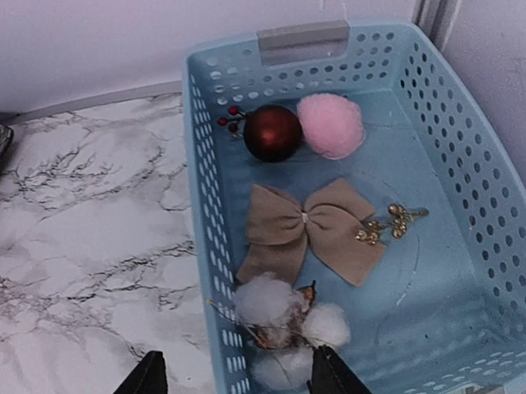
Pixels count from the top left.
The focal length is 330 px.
Prompt: If the blue basket at column 447, row 316 slid sideways at a constant speed, which way, right or left, would get it out of the photo later?
Response: Left.

Prompt: Someone who gets it wrong says the pink ball is on which side of the gripper in the camera view, left or right?
Response: Left.

Prompt: Nudging the pink ball sideways with fingers on its right side in the camera's view: toward the gripper or away from the gripper?
Response: Toward the gripper.

